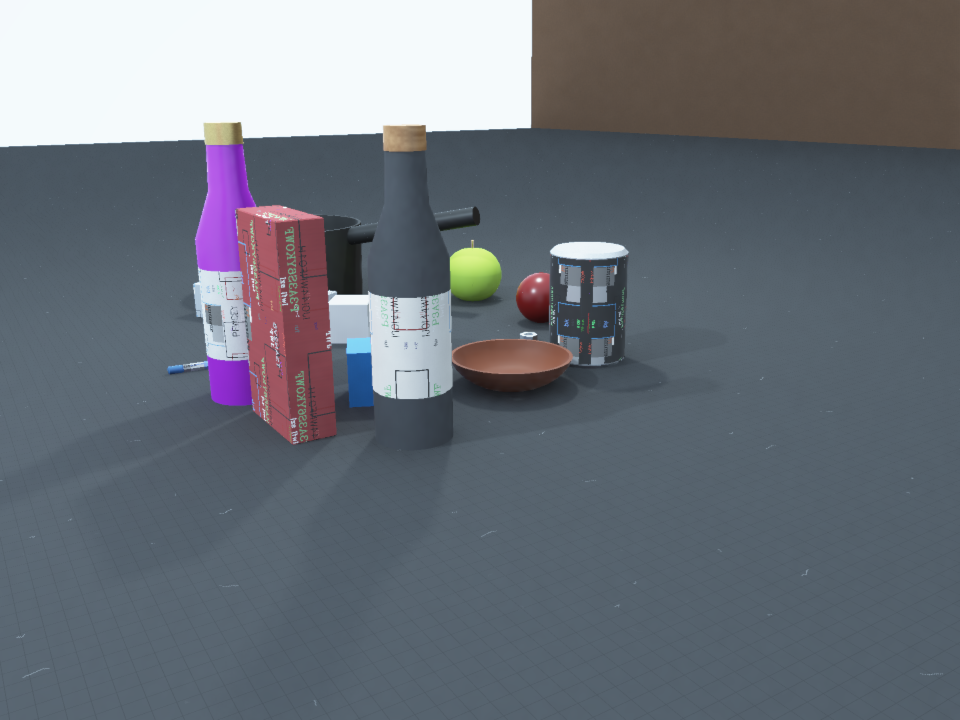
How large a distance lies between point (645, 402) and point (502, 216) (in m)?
1.166

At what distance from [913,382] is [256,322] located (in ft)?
1.881

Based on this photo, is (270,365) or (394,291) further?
(270,365)

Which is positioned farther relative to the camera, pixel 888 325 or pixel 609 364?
pixel 888 325

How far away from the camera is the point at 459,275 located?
107.8cm

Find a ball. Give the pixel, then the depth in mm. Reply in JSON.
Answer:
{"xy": [534, 297], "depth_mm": 974}

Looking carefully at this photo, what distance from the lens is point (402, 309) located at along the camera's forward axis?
24.48 inches

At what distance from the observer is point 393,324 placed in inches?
24.67

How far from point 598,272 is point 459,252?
0.319m

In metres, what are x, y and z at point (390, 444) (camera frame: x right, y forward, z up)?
(-0.066, 0.656, -0.063)

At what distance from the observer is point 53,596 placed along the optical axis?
46.7 cm

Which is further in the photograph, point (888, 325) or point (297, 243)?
point (888, 325)

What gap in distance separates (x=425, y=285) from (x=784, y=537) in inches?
11.25

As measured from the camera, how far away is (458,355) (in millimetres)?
809

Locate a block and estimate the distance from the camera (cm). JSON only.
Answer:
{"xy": [349, 318], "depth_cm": 92.0}

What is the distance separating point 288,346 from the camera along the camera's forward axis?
64.3 cm

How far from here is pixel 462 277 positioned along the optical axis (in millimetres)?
1077

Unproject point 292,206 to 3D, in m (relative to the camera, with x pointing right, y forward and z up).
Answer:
(-0.436, 2.056, 0.357)

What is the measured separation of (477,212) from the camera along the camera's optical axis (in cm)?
102.5
